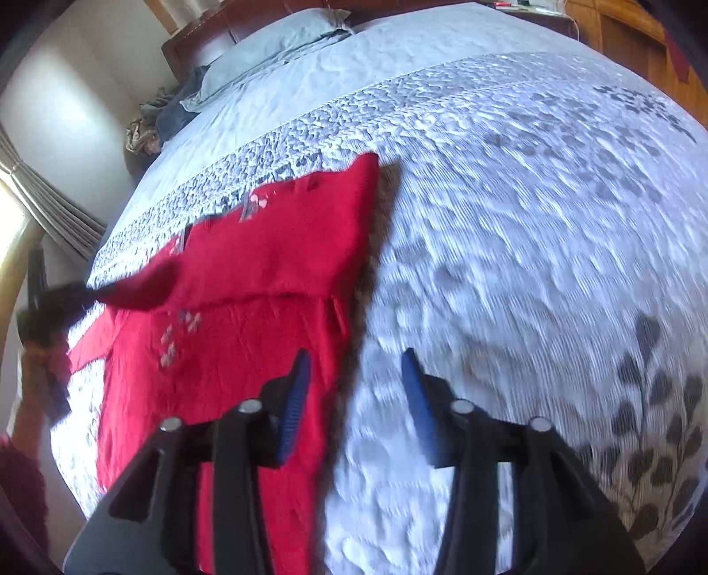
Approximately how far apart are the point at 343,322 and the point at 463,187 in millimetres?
137

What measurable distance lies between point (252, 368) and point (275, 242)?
4.78 inches

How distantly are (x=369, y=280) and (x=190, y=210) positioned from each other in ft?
1.361

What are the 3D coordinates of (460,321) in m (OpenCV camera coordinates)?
(0.060, 0.017, 0.143)

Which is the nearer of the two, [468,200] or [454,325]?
[454,325]

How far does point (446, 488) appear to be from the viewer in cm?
10.2

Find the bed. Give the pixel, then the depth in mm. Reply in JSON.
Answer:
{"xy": [509, 199], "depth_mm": 164}

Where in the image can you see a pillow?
(275, 49)

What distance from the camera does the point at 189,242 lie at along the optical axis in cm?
35.7

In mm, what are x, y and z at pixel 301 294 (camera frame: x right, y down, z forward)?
(-40, 3, 202)

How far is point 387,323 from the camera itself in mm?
166

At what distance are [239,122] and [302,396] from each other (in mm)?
751

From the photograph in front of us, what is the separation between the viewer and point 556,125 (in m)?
0.172

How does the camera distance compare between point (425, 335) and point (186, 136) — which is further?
point (186, 136)

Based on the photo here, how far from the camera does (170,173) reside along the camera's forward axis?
631 mm

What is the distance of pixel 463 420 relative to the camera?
70 millimetres

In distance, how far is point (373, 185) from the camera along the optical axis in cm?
22.1

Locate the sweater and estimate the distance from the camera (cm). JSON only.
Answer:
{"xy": [248, 310], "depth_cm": 22.5}

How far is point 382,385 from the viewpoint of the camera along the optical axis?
0.147 meters

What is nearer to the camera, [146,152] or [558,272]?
[558,272]
